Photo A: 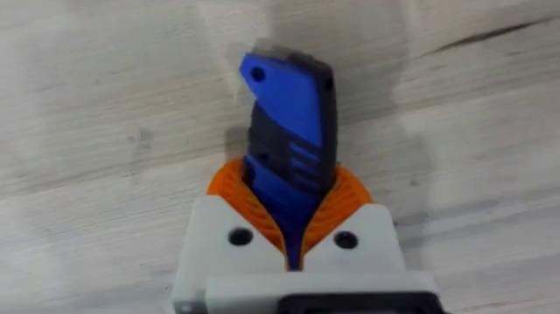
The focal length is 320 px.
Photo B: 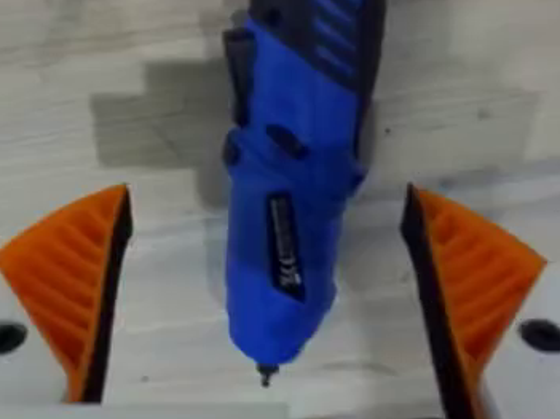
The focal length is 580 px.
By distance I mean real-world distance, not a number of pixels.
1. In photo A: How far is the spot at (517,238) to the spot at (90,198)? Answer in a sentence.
The 3D distance between the spot at (517,238) and the spot at (90,198) comes to 11.9 inches.
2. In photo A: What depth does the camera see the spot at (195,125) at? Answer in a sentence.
The camera is separated from the spot at (195,125) by 7.3 inches.
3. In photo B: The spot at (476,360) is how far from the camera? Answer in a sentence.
The spot at (476,360) appears at a camera distance of 4.7 inches.
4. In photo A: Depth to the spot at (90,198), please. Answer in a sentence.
The camera's distance to the spot at (90,198) comes out to 8.1 inches.
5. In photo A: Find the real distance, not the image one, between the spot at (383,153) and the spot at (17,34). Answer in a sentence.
The distance separating the spot at (383,153) and the spot at (17,34) is roughly 8.2 inches.
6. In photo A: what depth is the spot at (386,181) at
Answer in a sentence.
Relative to the camera, the spot at (386,181) sits at a depth of 8.2 inches.
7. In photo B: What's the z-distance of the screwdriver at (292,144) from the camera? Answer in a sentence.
From the look of it, the screwdriver at (292,144) is 7.6 inches from the camera.
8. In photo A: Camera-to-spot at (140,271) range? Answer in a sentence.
The estimated depth of the spot at (140,271) from the camera is 9.3 inches.
